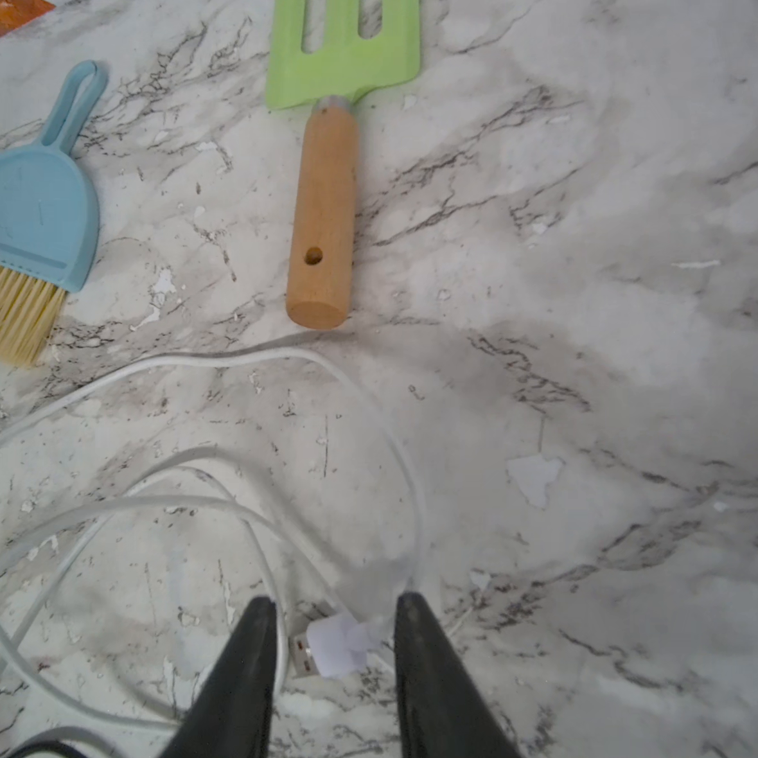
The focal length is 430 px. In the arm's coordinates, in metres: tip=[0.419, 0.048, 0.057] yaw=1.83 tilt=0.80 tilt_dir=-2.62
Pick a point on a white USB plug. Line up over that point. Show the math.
White USB plug: at (333, 647)
Going straight down, the gripper lands at: (364, 592)
Error right in the image ~ -0.009 m
Error up in the image ~ -0.014 m
Image right, in the arm's axes = (cos(yaw), sin(yaw)) = (cos(1.83), sin(1.83)) = (-0.256, 0.967)
Image up, in the arm's axes = (-sin(yaw), cos(yaw)) = (-0.967, -0.256)
Move = error right * image right + error up * image up = -0.009 * (-0.256, 0.967) + (-0.014) * (-0.967, -0.256) = (0.016, -0.005) m
New position = tip + move = (0.419, 0.048) + (0.016, -0.005) = (0.435, 0.043) m
Length of the move = sqrt(0.016**2 + (-0.005)**2) = 0.017 m
Lined up to begin with (within 0.02 m)? 0.017 < 0.02, so yes
